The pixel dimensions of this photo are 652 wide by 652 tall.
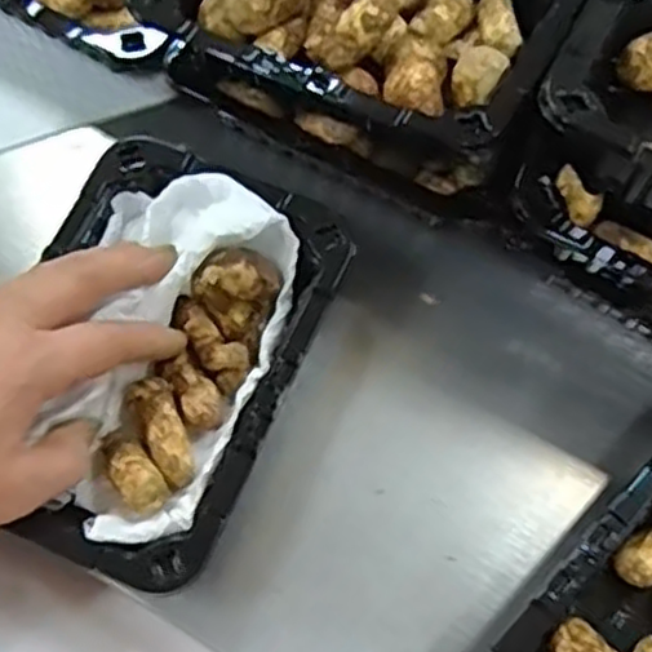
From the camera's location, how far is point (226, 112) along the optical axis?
1.560ft

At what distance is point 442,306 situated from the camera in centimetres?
44.0

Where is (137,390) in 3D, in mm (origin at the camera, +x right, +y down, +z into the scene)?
(-84, 29, 384)

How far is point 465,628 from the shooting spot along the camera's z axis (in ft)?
1.231

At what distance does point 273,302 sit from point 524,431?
135mm

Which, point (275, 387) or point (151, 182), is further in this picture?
point (151, 182)

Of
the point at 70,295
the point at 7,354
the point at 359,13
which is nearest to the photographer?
the point at 7,354

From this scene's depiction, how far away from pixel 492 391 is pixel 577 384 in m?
0.042

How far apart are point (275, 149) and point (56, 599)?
254 mm

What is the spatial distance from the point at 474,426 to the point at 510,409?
0.020 meters

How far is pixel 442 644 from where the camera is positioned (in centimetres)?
37.1

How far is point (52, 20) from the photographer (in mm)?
492

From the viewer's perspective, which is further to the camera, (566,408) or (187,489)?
(566,408)

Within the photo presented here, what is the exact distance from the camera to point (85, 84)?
48.7cm

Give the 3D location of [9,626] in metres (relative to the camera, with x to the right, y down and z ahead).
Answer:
(-0.143, 0.136, 0.382)

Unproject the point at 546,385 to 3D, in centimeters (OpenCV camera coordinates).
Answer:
(10.6, 2.9, 43.1)

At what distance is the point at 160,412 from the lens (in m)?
0.377

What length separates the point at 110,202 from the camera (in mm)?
410

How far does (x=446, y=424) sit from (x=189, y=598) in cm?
14.4

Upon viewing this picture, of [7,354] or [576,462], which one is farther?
[576,462]

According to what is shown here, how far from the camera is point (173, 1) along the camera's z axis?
42.3 cm

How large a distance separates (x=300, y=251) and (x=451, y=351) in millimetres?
92

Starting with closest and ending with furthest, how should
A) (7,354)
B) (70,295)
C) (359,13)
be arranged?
1. (7,354)
2. (70,295)
3. (359,13)
